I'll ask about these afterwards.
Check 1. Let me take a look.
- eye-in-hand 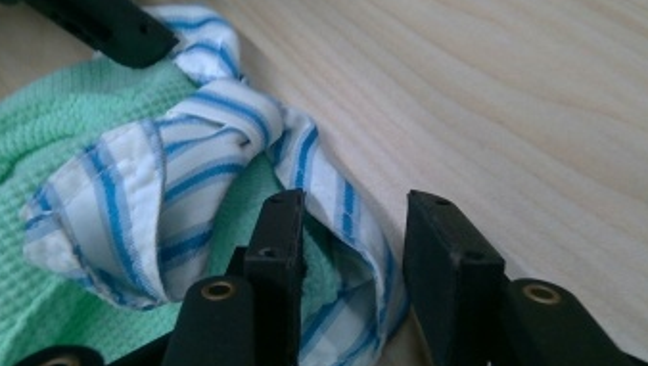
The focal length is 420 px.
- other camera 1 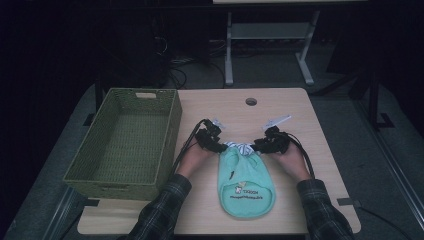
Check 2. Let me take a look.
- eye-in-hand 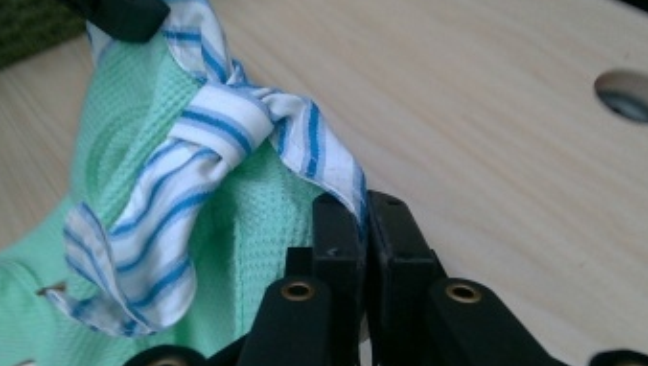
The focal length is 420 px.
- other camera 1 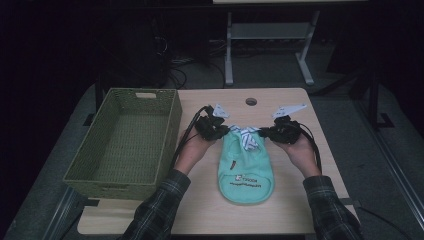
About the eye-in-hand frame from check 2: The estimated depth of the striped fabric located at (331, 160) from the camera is ten centimetres.
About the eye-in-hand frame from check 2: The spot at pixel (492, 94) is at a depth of twenty-seven centimetres.
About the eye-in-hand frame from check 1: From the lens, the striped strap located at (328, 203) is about nine centimetres away.
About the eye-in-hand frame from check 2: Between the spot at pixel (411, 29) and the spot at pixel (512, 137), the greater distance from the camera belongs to the spot at pixel (411, 29).
